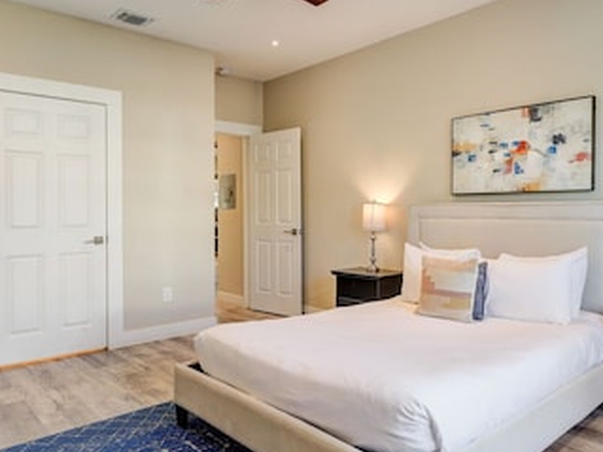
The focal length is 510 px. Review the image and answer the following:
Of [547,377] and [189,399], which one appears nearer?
[547,377]

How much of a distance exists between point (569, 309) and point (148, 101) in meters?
3.92

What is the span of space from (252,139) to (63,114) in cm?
229

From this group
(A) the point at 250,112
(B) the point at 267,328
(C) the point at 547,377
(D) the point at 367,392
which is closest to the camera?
(D) the point at 367,392

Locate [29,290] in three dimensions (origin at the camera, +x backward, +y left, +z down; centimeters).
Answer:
(-428, 214, 51)

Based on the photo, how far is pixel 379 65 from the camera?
4.84 m

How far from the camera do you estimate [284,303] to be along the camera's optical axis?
582 centimetres

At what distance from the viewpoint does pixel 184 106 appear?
5068 mm

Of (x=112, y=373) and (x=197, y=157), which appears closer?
(x=112, y=373)

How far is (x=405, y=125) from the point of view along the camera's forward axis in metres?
4.61

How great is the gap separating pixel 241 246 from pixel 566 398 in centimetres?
477

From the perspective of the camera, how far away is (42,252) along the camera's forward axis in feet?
14.2

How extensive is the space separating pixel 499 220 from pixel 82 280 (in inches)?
137

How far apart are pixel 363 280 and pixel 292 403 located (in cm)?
238

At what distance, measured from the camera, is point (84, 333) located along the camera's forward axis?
4.55 m

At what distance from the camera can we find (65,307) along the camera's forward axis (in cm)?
446

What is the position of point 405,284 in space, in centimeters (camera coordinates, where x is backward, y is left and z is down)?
(-375, -79, 43)

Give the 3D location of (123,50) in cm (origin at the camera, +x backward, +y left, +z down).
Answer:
(-468, 156, -157)

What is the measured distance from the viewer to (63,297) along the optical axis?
4446 mm

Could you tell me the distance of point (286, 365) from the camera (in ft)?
7.40

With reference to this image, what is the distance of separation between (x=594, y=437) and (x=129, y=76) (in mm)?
4492

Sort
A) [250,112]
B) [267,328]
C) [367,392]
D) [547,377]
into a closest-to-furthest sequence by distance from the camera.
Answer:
[367,392]
[547,377]
[267,328]
[250,112]

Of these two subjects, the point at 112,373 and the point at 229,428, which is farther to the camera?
the point at 112,373
